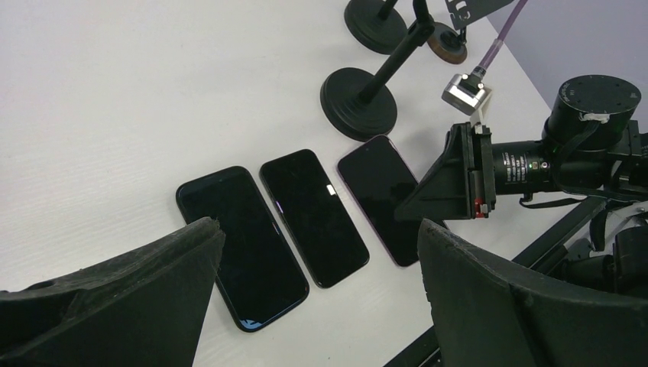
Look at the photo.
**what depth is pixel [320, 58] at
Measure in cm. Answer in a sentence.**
Pixel [320, 58] is at a depth of 46.4cm.

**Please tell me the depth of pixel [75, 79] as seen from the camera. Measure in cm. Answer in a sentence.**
The distance between the lens and pixel [75, 79] is 31.6cm.

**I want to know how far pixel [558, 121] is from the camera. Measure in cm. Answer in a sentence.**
The estimated depth of pixel [558, 121] from the camera is 29.5cm.

